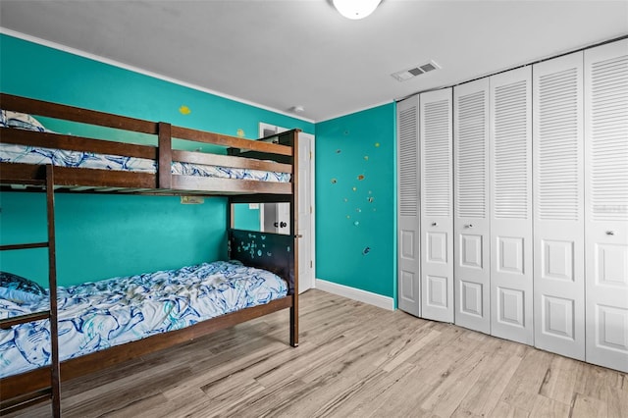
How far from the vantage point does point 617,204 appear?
2193 millimetres

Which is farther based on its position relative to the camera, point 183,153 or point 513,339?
point 513,339

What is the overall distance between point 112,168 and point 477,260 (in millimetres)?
3095

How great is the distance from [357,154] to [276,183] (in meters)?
1.73

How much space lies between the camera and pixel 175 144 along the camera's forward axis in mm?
2881

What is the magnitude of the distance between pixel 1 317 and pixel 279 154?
80.2 inches

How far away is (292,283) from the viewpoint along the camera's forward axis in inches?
101

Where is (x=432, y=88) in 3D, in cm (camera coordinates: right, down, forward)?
(126, -128, 314)

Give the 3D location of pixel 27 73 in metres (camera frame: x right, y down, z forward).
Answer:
(-2.13, -1.01, 2.20)

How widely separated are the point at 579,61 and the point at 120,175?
135 inches

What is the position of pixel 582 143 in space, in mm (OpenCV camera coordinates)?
(2118, -515, 2334)

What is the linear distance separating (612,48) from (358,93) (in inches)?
80.8

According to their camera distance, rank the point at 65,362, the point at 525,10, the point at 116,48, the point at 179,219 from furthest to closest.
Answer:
the point at 179,219, the point at 116,48, the point at 525,10, the point at 65,362

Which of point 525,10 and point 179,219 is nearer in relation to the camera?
point 525,10

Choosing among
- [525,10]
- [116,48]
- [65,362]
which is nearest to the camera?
[65,362]

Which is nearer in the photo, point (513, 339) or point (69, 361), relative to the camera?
point (69, 361)

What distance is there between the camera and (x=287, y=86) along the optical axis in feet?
10.2

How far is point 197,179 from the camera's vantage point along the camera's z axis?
79.6 inches

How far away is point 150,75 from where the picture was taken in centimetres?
277

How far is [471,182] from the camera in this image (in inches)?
115

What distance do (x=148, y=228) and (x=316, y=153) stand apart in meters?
2.47

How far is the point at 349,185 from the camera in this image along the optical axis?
3947 millimetres

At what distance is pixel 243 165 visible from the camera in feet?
7.43
